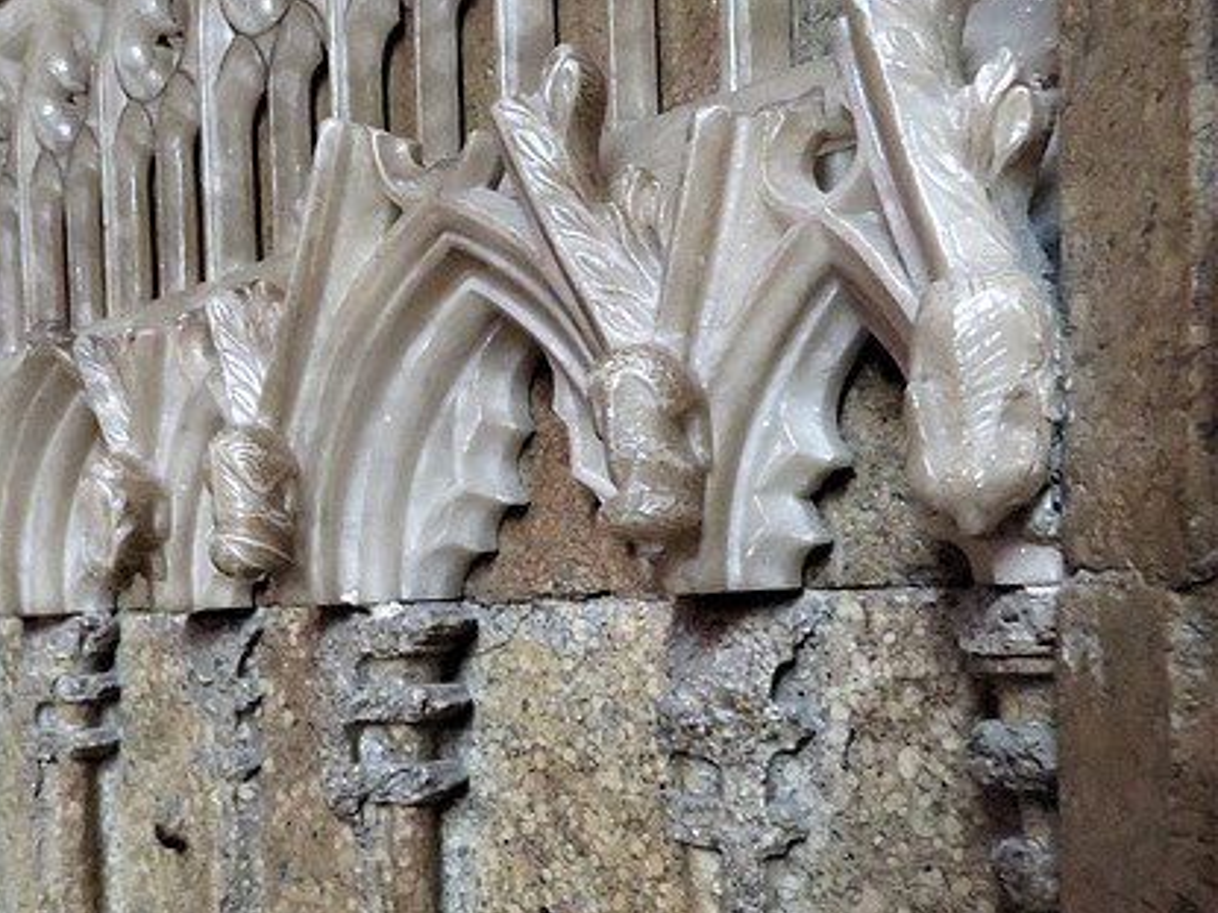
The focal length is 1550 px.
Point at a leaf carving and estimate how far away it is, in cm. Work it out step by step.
Pixel: (579, 204)
Opposite edges: (544, 68), (641, 342)
Size in pixels = √((641 − 544)² + (342 − 68)²) = 291 px
True size ≈ 12.1 cm
Depth = focal length × true size / size in pixels = 1550 × 12.1 / 291 = 64.5 cm
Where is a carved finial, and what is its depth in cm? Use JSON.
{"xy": [958, 245], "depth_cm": 52.4}
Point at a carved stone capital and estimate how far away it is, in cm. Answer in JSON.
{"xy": [1019, 735], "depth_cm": 54.2}
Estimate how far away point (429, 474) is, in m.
0.798
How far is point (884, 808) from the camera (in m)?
0.614
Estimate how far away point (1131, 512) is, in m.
0.495
